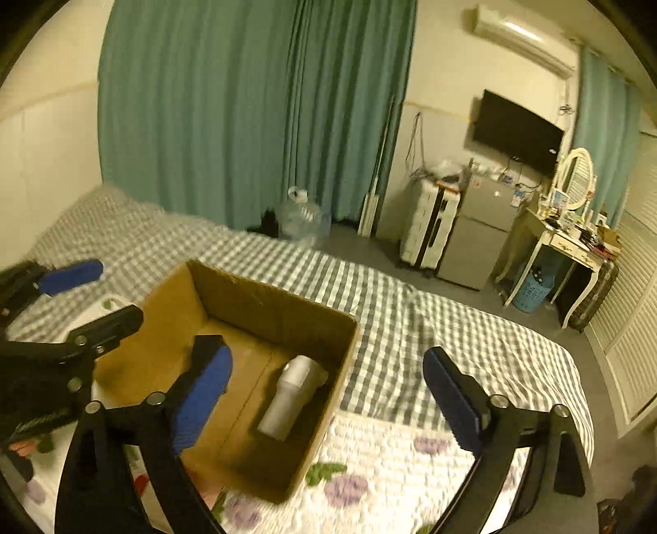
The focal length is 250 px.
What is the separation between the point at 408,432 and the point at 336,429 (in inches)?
3.43

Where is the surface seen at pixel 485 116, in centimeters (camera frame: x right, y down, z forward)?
(112.9, -113.8, 127.9)

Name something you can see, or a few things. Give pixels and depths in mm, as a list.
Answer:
- white bottle (293, 394): 245 mm
- flowered quilt (389, 460): 227 mm

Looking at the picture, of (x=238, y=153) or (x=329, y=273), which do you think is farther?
(x=238, y=153)

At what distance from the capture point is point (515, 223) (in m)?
1.565

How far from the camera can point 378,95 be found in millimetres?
1571

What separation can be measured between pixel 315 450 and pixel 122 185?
1229 millimetres

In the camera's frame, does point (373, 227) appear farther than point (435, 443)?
Yes

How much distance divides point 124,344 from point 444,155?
2.034 m

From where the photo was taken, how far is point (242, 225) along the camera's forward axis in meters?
1.795

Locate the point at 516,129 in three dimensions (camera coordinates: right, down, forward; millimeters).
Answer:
(1367, -1064, 1214)

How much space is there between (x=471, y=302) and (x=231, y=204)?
5.890 ft

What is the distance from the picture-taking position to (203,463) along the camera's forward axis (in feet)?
0.641

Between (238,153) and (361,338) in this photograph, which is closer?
(361,338)

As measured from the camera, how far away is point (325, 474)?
0.712 feet

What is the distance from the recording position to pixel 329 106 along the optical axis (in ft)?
5.710

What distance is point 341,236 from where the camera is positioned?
2.117 m

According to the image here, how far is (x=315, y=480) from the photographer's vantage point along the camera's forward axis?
0.211m
